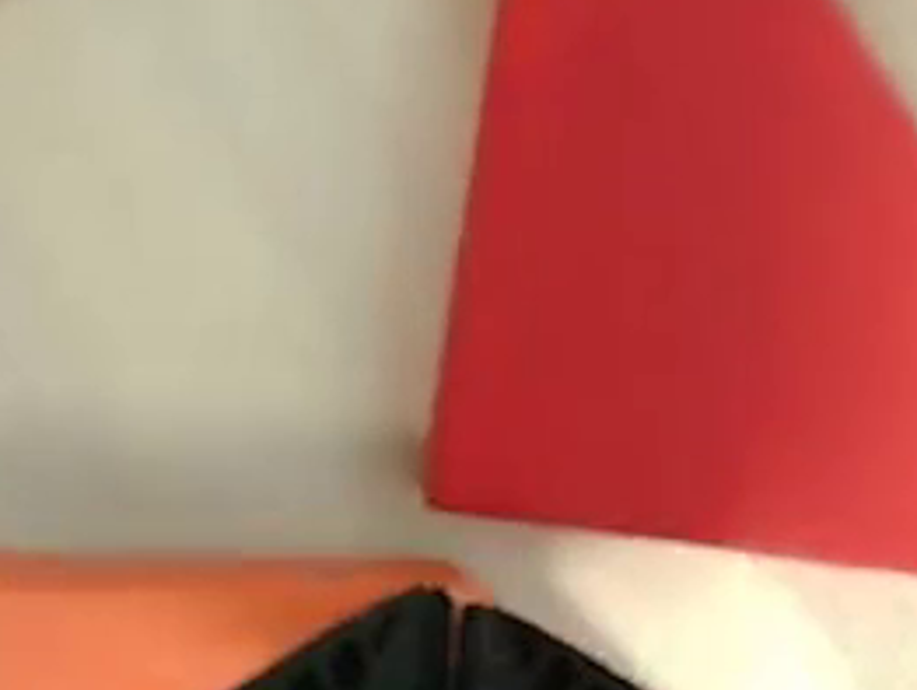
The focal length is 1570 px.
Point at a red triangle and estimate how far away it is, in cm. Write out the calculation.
Pixel: (743, 327)
Endpoints: (432, 436), (905, 117)
Span in pixels = √((905 − 432)² + (436 − 117)²) = 571 px
True span ≈ 4.5 cm
Distance from the camera = focal length × true span ÷ span in pixels = 1570 × 4.5 ÷ 571 = 12.4 cm
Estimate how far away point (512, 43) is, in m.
0.120
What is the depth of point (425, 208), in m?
0.128
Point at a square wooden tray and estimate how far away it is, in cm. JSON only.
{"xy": [19, 218], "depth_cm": 12.4}
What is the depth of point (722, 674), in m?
0.134
